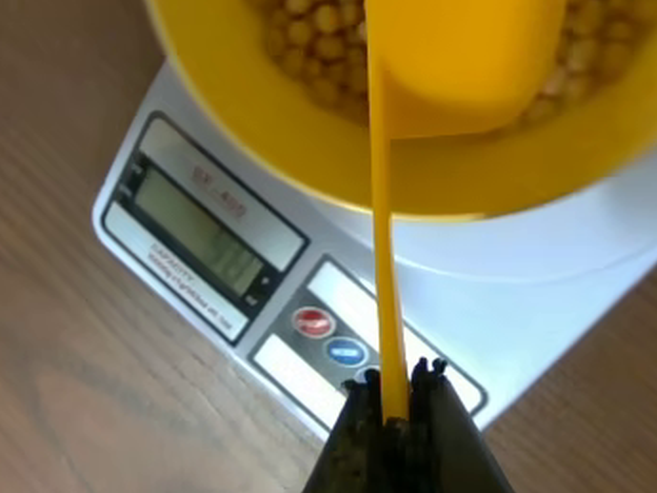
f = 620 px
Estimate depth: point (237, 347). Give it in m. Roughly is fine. 0.22 metres
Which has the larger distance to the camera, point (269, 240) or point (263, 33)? point (269, 240)
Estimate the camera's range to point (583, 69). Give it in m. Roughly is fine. 0.12 metres
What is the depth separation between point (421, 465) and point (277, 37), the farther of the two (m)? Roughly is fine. 0.07 metres
